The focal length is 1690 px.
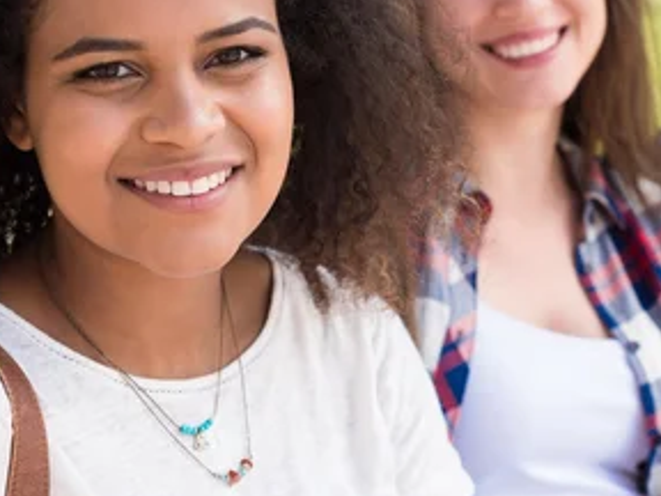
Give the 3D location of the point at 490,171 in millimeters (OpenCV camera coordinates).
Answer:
(258, -124, 2721)

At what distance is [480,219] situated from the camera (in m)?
2.63

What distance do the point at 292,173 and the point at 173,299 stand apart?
12.9 inches

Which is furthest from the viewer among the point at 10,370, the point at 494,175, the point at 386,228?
the point at 494,175

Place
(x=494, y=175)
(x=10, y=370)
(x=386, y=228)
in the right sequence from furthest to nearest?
(x=494, y=175) → (x=386, y=228) → (x=10, y=370)

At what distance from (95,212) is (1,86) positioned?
0.62ft

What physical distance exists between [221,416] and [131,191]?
0.28 metres

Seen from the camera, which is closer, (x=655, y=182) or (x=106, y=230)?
(x=106, y=230)

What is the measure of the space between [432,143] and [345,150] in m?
0.13

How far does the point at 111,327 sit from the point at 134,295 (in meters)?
0.05

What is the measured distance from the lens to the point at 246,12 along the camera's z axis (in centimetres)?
190

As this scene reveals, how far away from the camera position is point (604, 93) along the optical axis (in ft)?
9.38

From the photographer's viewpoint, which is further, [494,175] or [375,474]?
[494,175]

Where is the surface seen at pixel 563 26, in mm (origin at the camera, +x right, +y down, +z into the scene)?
(373, -354, 2680)

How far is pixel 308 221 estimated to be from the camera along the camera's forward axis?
2.23 metres

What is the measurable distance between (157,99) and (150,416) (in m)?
0.35

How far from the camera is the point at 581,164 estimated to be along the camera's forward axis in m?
2.81

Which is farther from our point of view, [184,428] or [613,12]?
[613,12]

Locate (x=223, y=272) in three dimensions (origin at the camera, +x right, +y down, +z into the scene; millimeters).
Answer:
(-134, 30, 2135)

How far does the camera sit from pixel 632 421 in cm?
252

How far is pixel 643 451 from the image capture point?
2541 mm

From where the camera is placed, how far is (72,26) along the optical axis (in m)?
1.85

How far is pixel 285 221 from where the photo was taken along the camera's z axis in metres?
2.25
